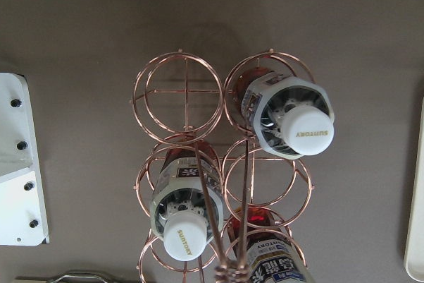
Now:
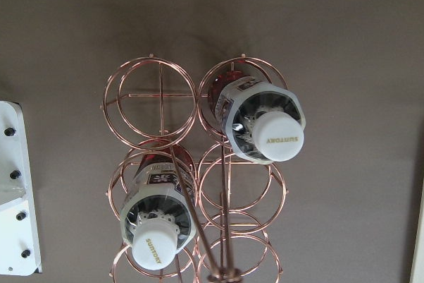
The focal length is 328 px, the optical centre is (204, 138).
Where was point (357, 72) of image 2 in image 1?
[354, 38]
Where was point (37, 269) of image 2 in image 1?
[45, 240]
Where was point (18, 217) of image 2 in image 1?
[26, 188]
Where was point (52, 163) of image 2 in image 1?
[57, 134]
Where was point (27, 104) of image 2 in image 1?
[33, 76]
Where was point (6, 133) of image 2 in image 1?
[12, 104]
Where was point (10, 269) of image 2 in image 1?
[19, 239]
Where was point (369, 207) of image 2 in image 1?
[366, 173]
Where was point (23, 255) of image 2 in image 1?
[31, 225]
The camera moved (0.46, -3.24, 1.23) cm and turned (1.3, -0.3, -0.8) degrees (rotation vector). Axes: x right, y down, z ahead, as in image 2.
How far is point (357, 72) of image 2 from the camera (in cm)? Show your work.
Same point in image 1: (354, 38)
Lens distortion: small
With the camera's turn undone = (354, 38) rotated by (-1.3, 0.3, 0.8) degrees = (356, 48)
Shift in y = 48 - 72 = -24 px
Pixels from centre = 48 - 138 = -90 px
Depth = (focal length * move down - pixels from centre * move ahead) / shift = (328 * (-3.24) - (-90) * 1.23) / (-24) = (-1062.72 - (-110.7)) / (-24) = -952.02 / (-24) = 39.7 cm
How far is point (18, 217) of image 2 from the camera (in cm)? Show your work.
Same point in image 1: (26, 188)
Lens distortion: small
With the camera's turn undone = (26, 188) rotated by (-1.3, 0.3, 0.8) degrees = (27, 193)
Shift in y = 193 - 217 = -24 px
Pixels from centre = 193 - 138 = 55 px
Depth = (focal length * move down - pixels from centre * move ahead) / shift = (328 * (-3.24) - 55 * 1.23) / (-24) = (-1062.72 - 67.65) / (-24) = -1130.37 / (-24) = 47.1 cm
